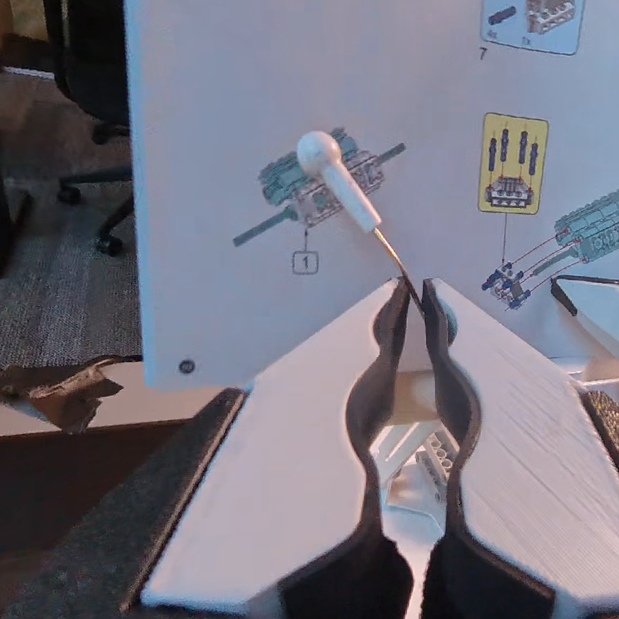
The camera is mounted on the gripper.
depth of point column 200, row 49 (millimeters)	141
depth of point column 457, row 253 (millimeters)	168
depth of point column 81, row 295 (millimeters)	1679
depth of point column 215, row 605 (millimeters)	65
